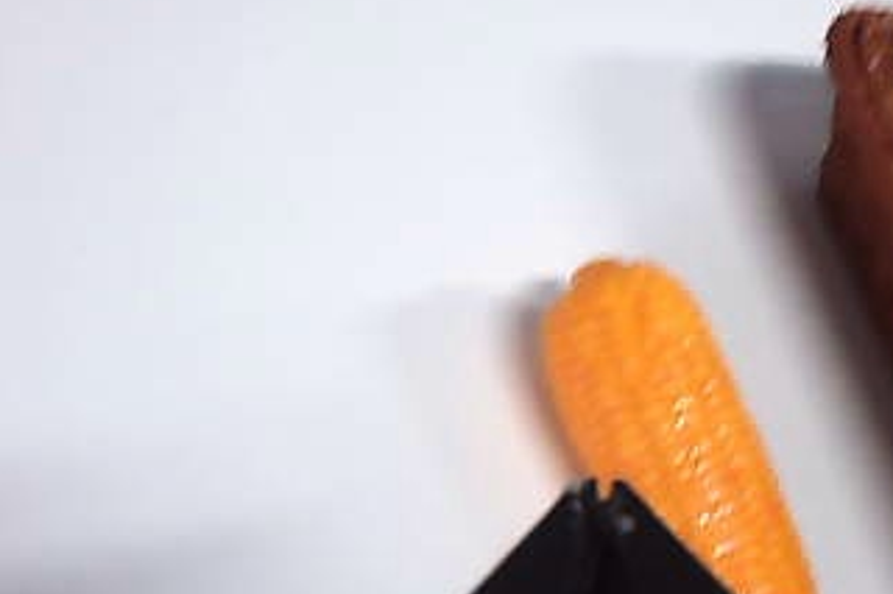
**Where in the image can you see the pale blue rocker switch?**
I can't find the pale blue rocker switch in this picture.

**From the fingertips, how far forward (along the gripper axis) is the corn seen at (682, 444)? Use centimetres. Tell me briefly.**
About 18.4 cm along the axis.

